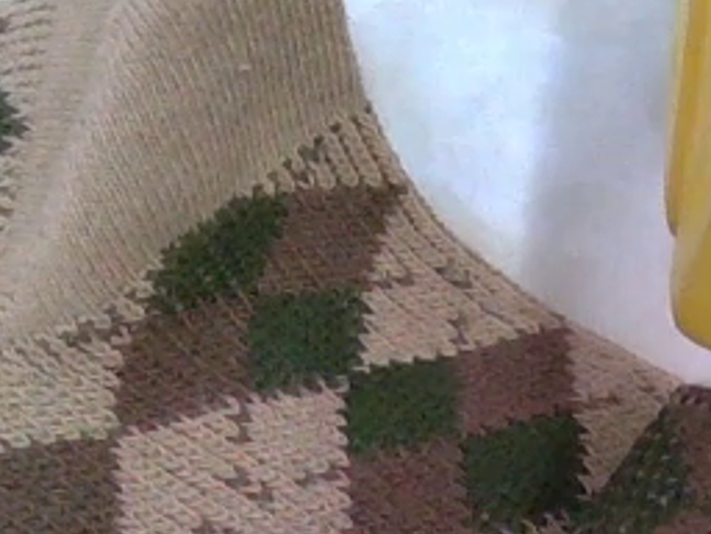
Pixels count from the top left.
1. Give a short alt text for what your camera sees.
Patterned knit fabric on a pale surface
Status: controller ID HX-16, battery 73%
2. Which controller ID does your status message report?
The controller ID is HX-16.
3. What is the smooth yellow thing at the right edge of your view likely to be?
Part of your gripper
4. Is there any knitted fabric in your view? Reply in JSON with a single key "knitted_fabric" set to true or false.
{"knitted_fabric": true}
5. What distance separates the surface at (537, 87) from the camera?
~14.9 centimeters
